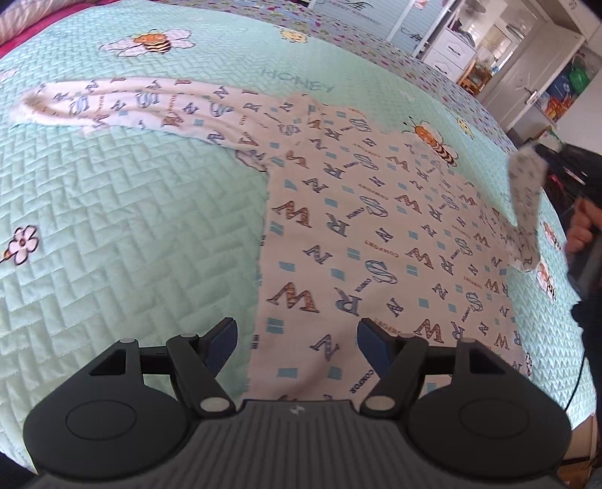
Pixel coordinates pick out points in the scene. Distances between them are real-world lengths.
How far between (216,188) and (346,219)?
12.5cm

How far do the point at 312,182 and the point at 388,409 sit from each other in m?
0.24

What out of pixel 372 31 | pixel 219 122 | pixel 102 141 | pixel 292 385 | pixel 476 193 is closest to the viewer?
pixel 292 385

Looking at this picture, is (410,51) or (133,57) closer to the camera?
(133,57)

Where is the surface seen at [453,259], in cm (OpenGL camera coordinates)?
(19.2, -0.6, -30.4)

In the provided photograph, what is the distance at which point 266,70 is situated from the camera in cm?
39.7

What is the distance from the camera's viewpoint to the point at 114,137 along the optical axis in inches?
8.81

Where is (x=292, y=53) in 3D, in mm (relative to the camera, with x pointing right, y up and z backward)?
(-7, 428, -486)

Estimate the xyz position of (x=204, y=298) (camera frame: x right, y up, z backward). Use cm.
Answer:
(-6.2, -2.9, -18.2)

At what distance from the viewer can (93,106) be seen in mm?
230

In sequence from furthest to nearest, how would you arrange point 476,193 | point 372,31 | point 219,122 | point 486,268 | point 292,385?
1. point 372,31
2. point 476,193
3. point 486,268
4. point 219,122
5. point 292,385

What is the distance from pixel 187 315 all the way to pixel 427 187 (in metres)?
0.35

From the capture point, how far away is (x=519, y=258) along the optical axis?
0.39 metres

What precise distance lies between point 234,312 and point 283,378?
0.182 feet

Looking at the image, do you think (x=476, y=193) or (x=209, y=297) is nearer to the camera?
(x=209, y=297)

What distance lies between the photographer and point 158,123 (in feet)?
0.81

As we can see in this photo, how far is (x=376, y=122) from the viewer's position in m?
0.41

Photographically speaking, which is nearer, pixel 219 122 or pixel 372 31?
pixel 219 122

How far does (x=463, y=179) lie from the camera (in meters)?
0.45

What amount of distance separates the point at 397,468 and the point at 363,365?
16.4 cm

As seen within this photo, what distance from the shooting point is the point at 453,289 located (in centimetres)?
27.6

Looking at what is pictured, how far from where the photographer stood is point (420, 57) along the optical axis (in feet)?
5.84

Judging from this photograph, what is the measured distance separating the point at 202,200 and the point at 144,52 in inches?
13.66
